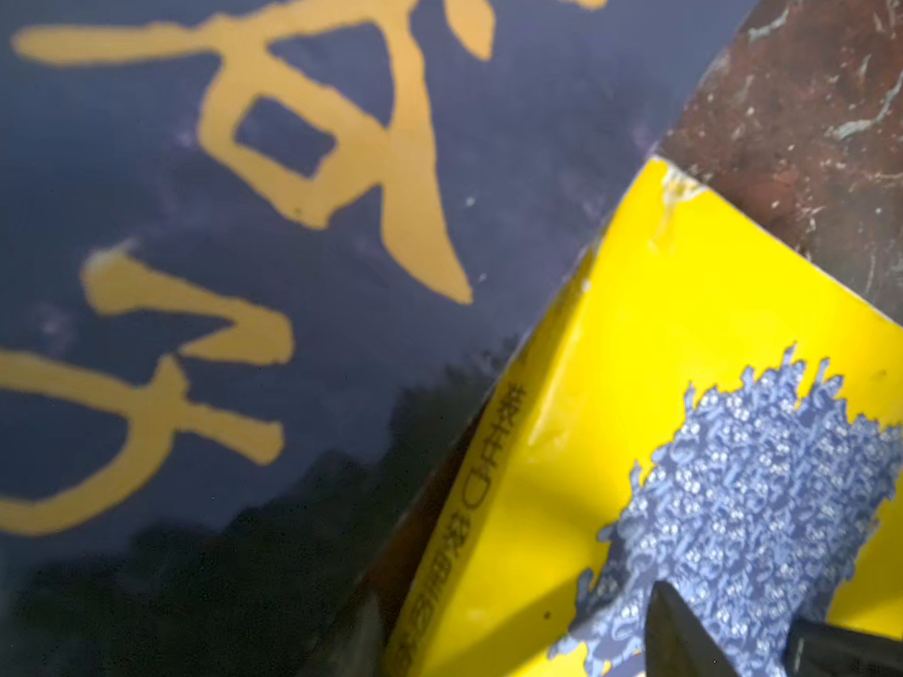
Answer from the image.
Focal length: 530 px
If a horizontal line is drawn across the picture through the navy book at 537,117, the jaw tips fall below it.
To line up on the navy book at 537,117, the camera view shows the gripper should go up.
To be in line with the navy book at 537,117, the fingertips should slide 0.1 in right.
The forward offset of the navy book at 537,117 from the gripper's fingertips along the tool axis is 0.4 in.
